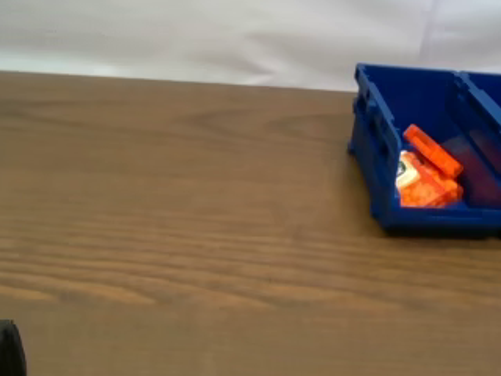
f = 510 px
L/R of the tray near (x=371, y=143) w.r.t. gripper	right
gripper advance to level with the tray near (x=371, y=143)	12.4 inches
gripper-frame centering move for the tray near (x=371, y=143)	right: 2.8 inches / down: 3.6 inches
